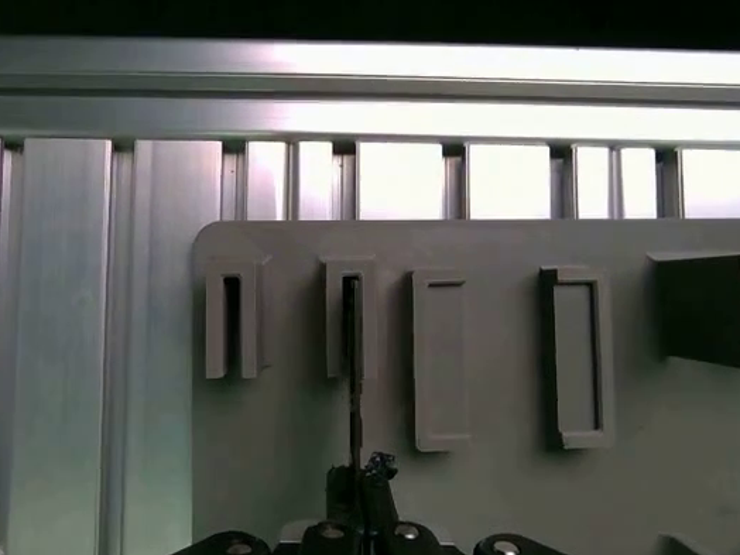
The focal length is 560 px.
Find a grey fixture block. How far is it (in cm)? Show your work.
Location: (578, 342)
Edges: (574, 267), (581, 448)
Apparent size = sqrt((581 - 574)**2 + (448 - 267)**2) = 181 px
True size ~ 5.8 cm
Distance = focal length * true size / apparent size = 560 * 5.8 / 181 = 17.9 cm
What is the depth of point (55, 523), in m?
0.190
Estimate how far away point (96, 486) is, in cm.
19.1
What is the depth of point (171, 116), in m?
0.199
